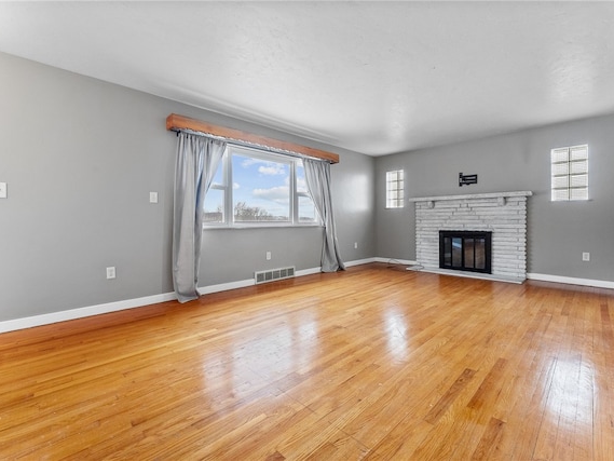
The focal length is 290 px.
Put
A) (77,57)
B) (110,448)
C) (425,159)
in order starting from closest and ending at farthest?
(110,448) < (77,57) < (425,159)

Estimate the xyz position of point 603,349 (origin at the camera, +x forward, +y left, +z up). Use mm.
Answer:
(2105, -2144, -858)

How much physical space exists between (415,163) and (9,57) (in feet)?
19.4

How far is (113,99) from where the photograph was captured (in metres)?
2.99

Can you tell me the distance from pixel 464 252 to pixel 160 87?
522 cm

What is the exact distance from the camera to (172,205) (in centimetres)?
342

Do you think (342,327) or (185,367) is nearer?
(185,367)

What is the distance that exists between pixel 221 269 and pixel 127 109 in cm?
215

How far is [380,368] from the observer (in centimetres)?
184

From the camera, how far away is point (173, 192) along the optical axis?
3413mm

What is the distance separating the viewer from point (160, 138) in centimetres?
332

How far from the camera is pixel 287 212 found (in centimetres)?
481

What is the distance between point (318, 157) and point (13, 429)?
14.9ft

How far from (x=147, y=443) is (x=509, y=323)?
9.51ft

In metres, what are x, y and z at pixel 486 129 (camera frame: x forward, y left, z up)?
(4.52, -2.79, 1.58)

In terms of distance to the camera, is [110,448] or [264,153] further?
[264,153]

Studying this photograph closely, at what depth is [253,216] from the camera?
4313 millimetres

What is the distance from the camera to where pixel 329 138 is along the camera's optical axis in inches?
200

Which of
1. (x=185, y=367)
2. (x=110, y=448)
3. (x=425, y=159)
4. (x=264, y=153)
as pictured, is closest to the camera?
(x=110, y=448)

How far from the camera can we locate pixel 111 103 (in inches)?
117

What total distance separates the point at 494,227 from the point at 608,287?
1544mm

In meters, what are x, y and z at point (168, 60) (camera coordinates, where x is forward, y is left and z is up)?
(2.57, 1.24, 1.52)

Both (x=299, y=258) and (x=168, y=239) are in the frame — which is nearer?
(x=168, y=239)
